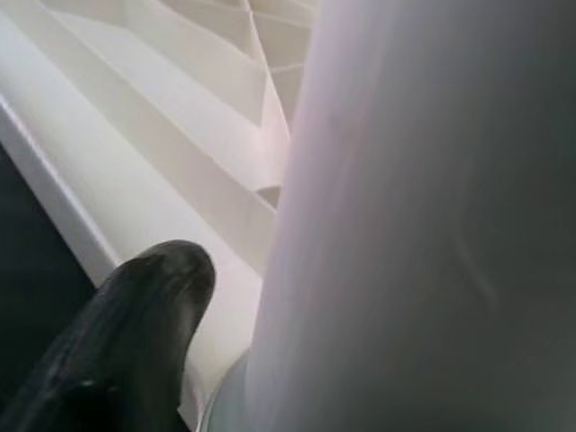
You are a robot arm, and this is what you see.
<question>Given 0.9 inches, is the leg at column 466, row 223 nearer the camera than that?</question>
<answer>no</answer>
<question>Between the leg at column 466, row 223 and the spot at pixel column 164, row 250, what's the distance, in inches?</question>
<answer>Roughly 2.3 inches in a straight line.</answer>
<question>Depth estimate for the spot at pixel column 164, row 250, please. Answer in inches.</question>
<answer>3.5 inches, roughly.</answer>
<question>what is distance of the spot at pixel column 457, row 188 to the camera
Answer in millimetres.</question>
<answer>That's 52 millimetres.</answer>
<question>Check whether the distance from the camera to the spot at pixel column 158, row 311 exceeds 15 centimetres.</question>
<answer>no</answer>
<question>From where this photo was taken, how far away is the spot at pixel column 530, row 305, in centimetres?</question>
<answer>The depth is 5.4 centimetres.</answer>
